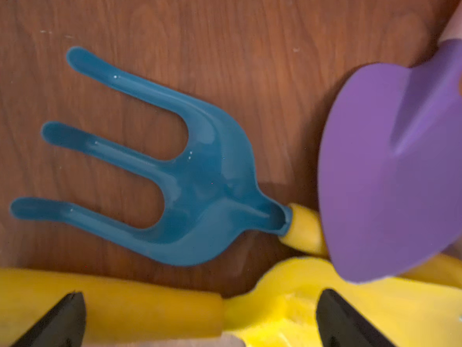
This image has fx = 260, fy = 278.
how much do we translate the arm in the plane perpendicular to the gripper's axis to target the purple trowel at [410, 161]
(in mm) Reply in plain English.
96 millimeters to the right and 29 millimeters up in the end effector's frame.
How far away from the fingertips is the yellow scoop at [418, 312] (mm)? Reply in plain English.
About 91 millimeters from the yellow scoop at [418, 312].
What's the distance from my viewpoint to the purple trowel at [410, 161] (mm)? Reply in plain English.
Around 121 millimeters.
